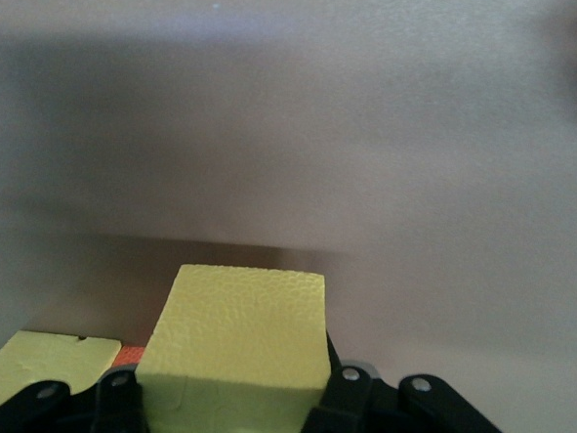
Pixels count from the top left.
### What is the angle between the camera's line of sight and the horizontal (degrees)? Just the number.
63

